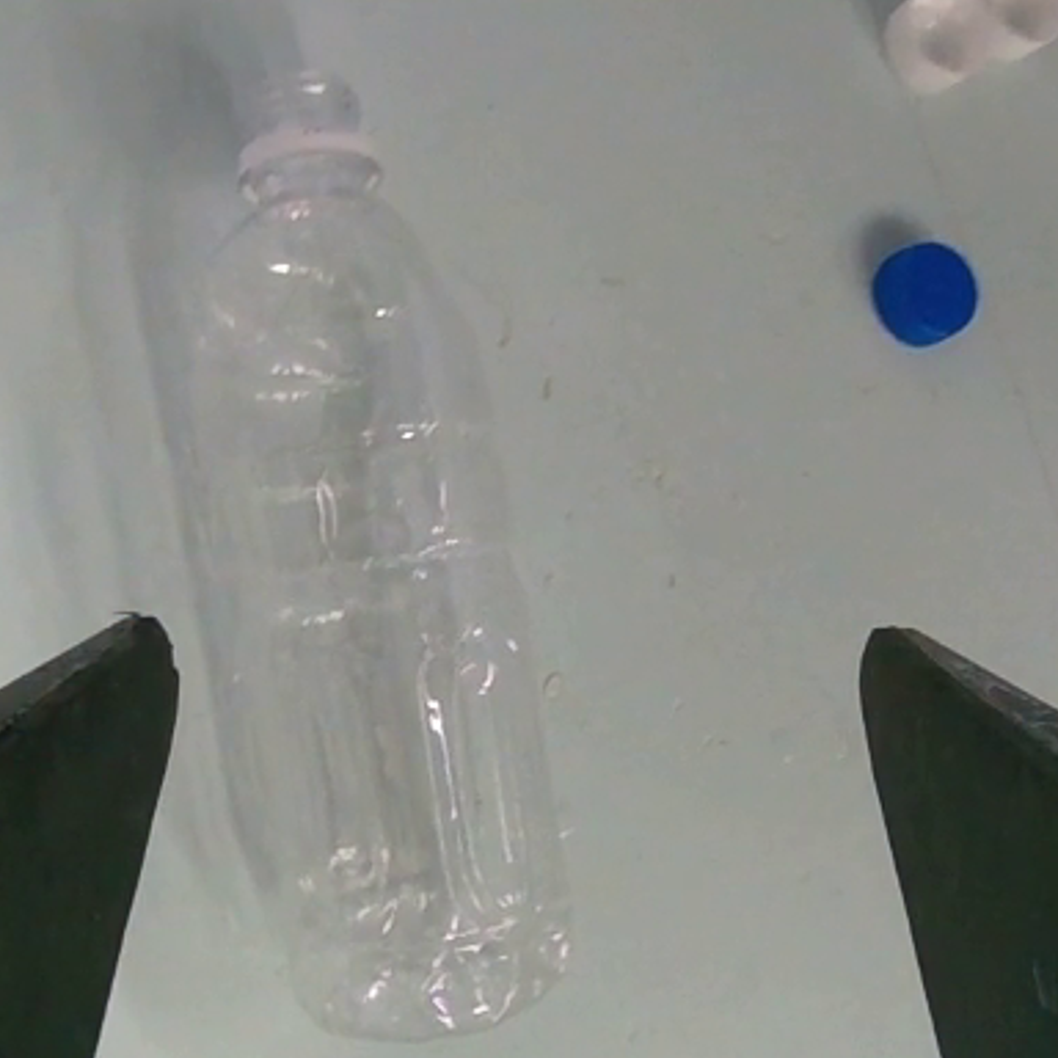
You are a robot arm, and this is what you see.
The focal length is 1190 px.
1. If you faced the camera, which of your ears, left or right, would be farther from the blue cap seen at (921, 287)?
right
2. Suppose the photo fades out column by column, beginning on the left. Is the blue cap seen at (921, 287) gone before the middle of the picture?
no
